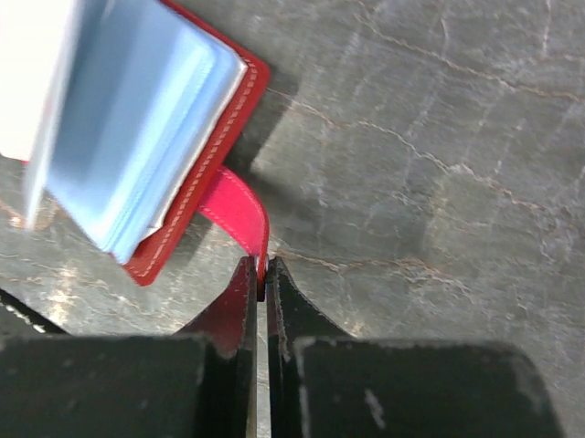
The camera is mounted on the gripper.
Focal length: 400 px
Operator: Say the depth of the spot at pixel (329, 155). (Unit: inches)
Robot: 6.1
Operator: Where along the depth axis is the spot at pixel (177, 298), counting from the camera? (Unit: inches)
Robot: 7.2
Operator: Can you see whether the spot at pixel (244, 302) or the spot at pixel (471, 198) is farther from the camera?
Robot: spot at pixel (471, 198)
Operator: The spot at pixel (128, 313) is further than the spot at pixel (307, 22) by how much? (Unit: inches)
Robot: 1.8
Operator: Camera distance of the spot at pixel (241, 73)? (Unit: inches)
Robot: 5.3
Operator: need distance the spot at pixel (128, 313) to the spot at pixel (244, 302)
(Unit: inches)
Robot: 4.7
